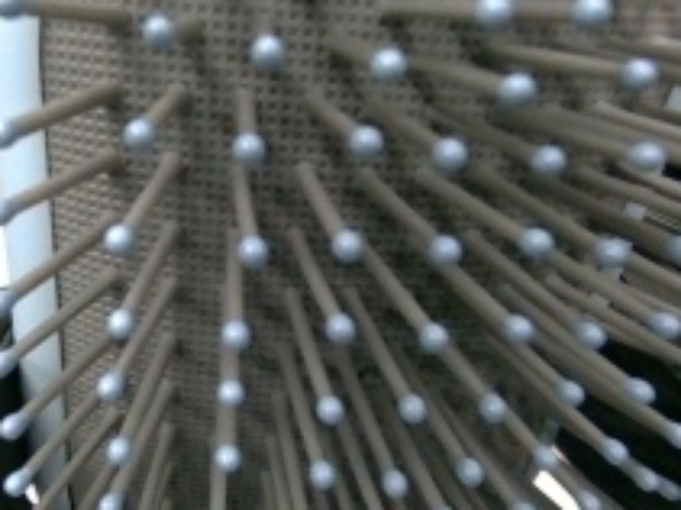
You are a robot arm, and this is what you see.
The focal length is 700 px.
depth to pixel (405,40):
6.8 cm
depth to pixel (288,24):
6.6 cm
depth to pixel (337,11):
6.6 cm
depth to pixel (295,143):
6.8 cm
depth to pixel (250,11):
6.6 cm
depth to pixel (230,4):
6.5 cm
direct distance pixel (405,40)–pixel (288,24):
1.1 cm
